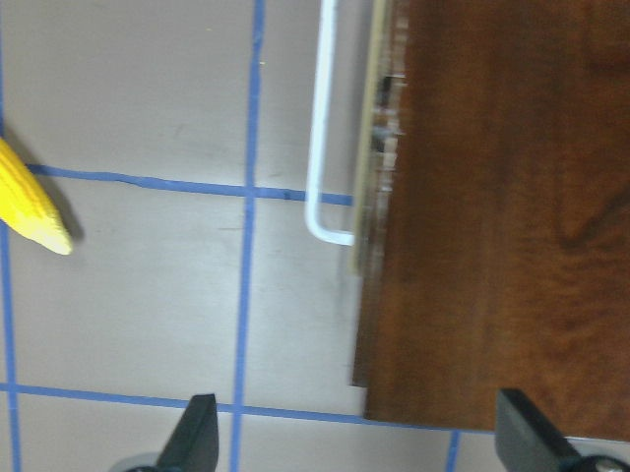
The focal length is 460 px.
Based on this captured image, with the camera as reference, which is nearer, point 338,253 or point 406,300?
point 406,300

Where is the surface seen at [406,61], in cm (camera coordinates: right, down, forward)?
(5.4, -10.9, 28.5)

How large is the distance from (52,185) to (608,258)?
0.48 m

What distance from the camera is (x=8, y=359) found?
1.576ft

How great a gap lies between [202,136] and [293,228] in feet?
0.41

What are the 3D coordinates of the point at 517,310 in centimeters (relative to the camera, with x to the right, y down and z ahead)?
(13.6, 5.2, 31.3)

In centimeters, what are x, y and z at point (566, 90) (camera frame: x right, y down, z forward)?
(15.6, -9.1, 28.8)

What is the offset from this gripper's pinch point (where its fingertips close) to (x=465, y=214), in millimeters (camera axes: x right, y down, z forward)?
(84, -72, 140)

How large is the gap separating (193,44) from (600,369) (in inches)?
16.79

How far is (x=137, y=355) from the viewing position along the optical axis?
0.48 meters

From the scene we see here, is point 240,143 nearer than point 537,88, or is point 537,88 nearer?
point 537,88

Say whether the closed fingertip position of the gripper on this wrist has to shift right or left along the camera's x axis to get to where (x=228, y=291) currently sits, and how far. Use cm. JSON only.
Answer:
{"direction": "left", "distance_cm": 10.4}

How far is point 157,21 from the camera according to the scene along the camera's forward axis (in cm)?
41.3

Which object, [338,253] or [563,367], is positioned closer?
[563,367]

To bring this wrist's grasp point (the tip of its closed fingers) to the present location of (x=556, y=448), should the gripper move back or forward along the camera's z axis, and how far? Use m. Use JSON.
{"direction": "back", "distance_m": 0.050}

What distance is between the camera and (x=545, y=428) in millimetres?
119

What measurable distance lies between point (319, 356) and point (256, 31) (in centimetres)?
32.7

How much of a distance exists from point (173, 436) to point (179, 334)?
376mm

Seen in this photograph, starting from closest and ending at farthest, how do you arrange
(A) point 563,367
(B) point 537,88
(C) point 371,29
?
(B) point 537,88 < (A) point 563,367 < (C) point 371,29

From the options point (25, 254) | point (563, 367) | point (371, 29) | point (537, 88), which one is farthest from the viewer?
point (25, 254)

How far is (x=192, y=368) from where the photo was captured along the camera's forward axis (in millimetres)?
483

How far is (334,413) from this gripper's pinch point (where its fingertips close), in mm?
363

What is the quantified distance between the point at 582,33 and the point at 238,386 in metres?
0.43

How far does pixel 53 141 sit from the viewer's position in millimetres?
434

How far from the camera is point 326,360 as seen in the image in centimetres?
48.4

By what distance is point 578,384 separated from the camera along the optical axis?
32.5cm

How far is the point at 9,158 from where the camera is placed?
16.26 inches
